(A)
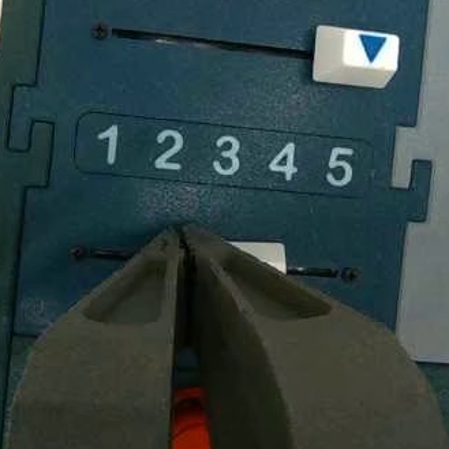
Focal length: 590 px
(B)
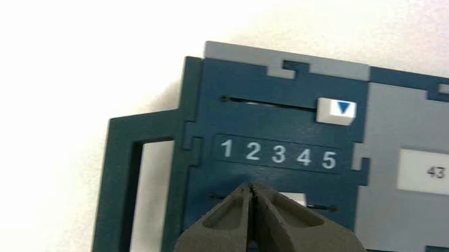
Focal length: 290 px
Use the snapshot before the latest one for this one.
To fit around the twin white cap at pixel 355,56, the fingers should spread 0.7 inches.
